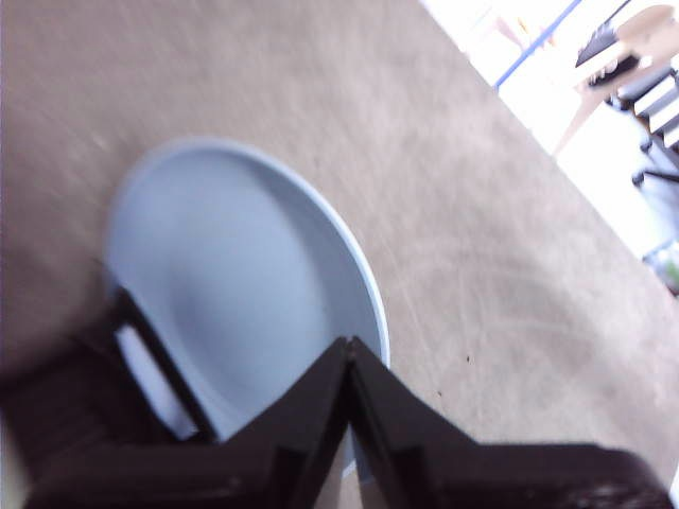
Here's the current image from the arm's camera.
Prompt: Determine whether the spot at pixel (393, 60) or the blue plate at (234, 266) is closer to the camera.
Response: blue plate at (234, 266)

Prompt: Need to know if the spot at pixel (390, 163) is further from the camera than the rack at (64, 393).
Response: Yes

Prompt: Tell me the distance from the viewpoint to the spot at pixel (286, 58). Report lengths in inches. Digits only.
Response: 21.9

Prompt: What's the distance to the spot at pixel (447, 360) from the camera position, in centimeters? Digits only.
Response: 46.5

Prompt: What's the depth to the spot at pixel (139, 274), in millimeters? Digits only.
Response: 310

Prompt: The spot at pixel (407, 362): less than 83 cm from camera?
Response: Yes

